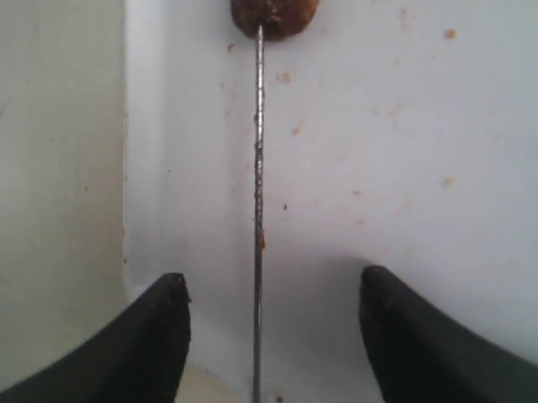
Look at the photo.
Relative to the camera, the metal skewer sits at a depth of 0.138 metres.
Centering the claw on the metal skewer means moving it 0.003 metres left and 0.070 metres up.
